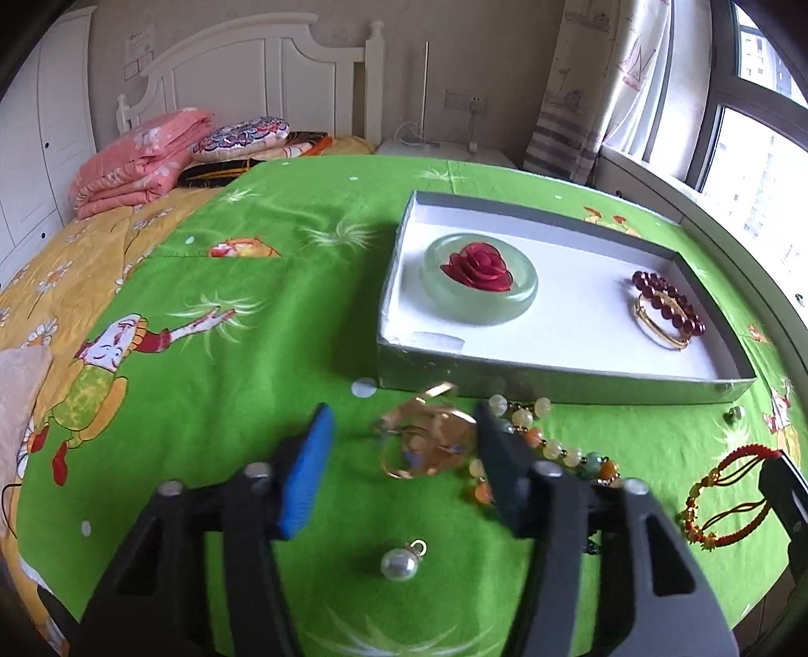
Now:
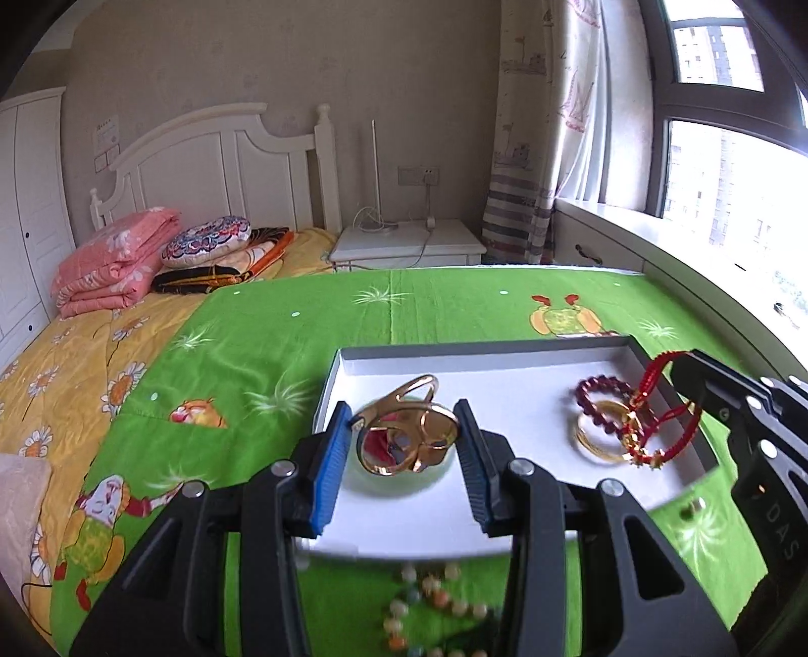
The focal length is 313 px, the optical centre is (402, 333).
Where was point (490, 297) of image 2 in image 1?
[546, 197]
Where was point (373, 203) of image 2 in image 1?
[417, 121]
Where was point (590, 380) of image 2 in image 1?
[644, 274]
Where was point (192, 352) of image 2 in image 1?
[238, 203]
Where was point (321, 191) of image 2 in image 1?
[365, 102]
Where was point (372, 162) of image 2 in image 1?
[420, 82]
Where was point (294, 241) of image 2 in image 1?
[333, 145]
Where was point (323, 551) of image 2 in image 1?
[417, 347]
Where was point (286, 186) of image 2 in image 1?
[328, 94]
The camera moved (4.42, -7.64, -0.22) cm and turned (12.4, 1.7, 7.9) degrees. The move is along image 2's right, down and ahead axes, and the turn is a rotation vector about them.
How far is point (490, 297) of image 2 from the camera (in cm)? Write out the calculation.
Same point in image 1: (546, 197)
Lens distortion: too large to triangulate
Estimated depth ≈ 39.5 cm
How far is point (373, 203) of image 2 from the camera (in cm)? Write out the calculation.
Same point in image 1: (417, 121)
Lens distortion: too large to triangulate
Estimated depth ≈ 126.8 cm
